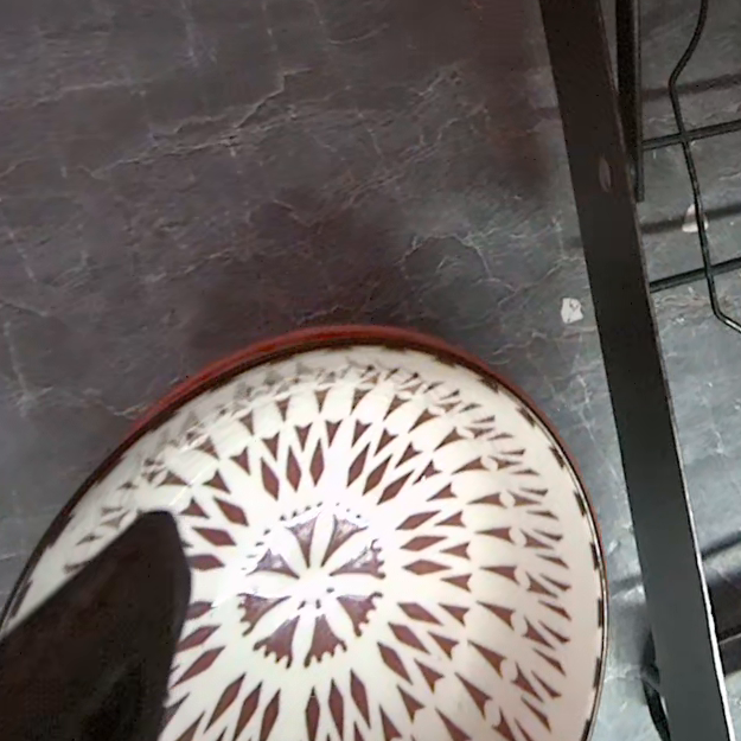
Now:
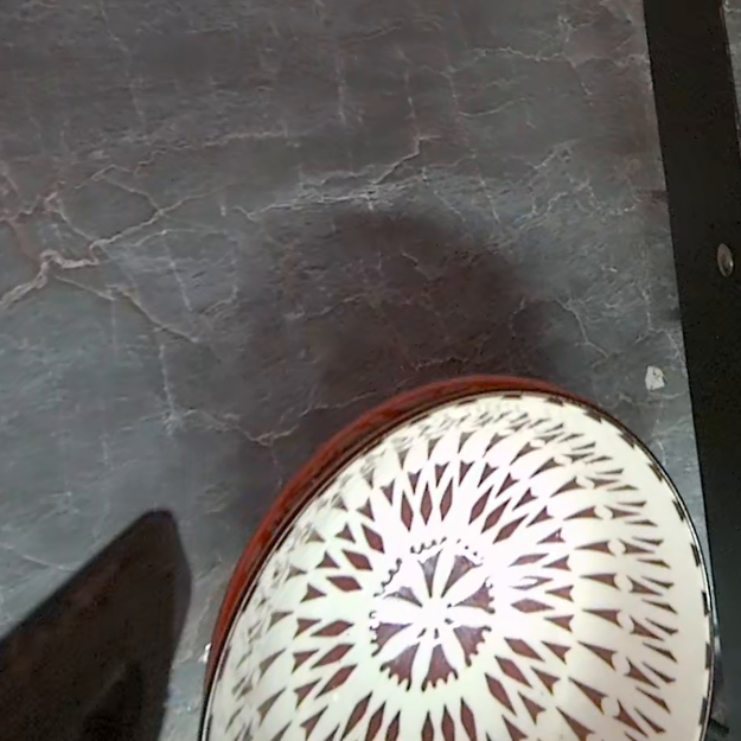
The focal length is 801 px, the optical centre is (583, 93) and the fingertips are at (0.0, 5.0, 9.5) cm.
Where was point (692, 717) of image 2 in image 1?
[586, 680]
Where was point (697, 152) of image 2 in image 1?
[573, 57]
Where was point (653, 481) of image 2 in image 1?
[527, 428]
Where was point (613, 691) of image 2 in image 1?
[512, 653]
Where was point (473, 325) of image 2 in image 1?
[360, 271]
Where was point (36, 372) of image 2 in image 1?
out of view
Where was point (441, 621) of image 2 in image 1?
[323, 591]
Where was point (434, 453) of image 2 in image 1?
[289, 415]
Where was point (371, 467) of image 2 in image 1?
[207, 436]
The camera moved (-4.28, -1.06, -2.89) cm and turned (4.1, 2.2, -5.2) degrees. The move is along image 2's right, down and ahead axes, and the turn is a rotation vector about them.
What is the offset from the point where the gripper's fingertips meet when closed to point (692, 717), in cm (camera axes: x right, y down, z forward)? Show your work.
Same point in image 1: (586, 680)
Lens distortion: small
With the camera's turn undone = (586, 680) rotated by (-4.1, -2.2, 5.2) degrees = (495, 771)
Shift in x = 495 - 692 = -197 px
Pixels from centre = 495 - 583 = -88 px
Depth = (focal length · move right - pixels from centre · move ahead) / shift = (801 · (-4.28) - (-88) · (-2.89)) / (-197) = (-3428.28 - 254.32) / (-197) = -3682.6 / (-197) = 18.7 cm
Right of the camera ≈ 2.6 cm
Down from the camera ≈ 13.7 cm
Offset = (right, down, depth) - fingertips = (2.6, 13.7, 18.7) - (0.0, 5.0, 9.5) = (2.6, 8.7, 9.2) cm
Between the fingers? no
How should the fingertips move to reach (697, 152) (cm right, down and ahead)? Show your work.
Same point in image 1: (573, 57)
Lens distortion: small
With the camera's turn undone = (573, 57) rotated by (-4.1, -2.2, 5.2) degrees = (543, 112)
Shift in x = 543 - 697 = -154 px
Pixels from centre = 543 - 583 = -40 px
Depth = (focal length · move right - pixels from centre · move ahead) / shift = (801 · (-4.28) - (-40) · (-2.89)) / (-154) = (-3428.28 - 115.6) / (-154) = -3543.88 / (-154) = 23.0 cm
Right of the camera = (x - centre x) · depth / focal length = (697 - 583) · 23.0 / 801 = 3.3 cm
Down from the camera = (y - centre y) · depth / focal length = (152 - 93) · 23.0 / 801 = 1.7 cm
Offset = (right, down, depth) - fingertips = (3.3, 1.7, 23.0) - (0.0, 5.0, 9.5) = (3.3, -3.3, 13.5) cm
Between the fingers? no
